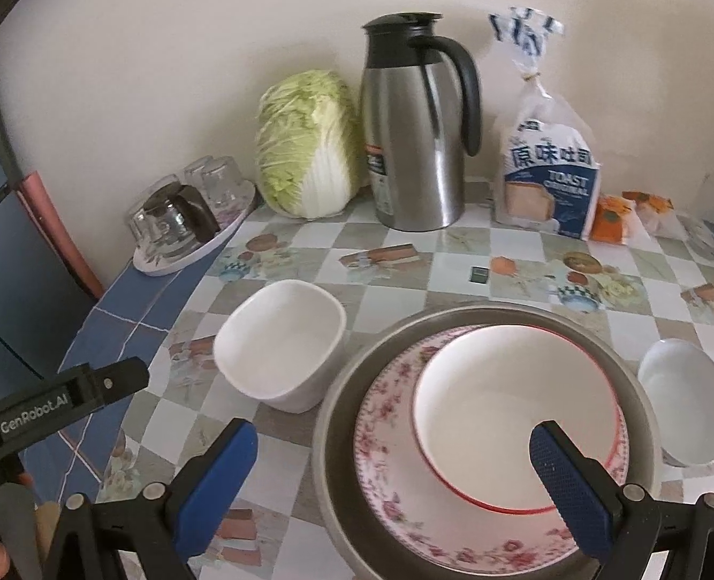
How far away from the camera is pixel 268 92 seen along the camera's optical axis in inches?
14.77

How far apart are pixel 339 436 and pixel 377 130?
1.064 ft

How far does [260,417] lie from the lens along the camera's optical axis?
0.282 meters

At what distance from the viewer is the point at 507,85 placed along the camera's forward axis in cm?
37.8

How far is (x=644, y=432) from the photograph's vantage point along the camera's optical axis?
0.461 feet

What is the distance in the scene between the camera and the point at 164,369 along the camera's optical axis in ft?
1.141

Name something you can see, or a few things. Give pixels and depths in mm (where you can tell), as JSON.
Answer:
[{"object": "square white bowl", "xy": [281, 344], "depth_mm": 331}, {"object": "red-rimmed white bowl", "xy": [514, 408], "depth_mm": 197}, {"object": "toast bag", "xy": [551, 173], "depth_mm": 314}, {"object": "small round white bowl", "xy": [685, 403]}, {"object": "metal basin", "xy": [332, 419], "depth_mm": 202}, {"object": "steel thermos jug", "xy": [417, 130], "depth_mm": 340}]

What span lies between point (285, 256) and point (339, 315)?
203 mm

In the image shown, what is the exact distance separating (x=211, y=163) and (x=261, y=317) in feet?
1.331

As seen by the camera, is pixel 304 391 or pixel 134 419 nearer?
pixel 304 391

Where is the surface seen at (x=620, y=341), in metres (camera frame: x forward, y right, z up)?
(0.249, 0.263, -0.045)

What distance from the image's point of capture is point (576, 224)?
1.131 ft

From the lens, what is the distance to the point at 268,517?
214 mm

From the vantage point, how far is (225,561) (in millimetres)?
187

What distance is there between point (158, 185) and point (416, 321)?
61.4cm

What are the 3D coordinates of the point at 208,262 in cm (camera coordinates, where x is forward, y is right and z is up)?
(47.8, -23.3, 4.7)

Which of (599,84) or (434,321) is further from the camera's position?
(599,84)

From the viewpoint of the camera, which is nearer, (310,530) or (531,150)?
(310,530)
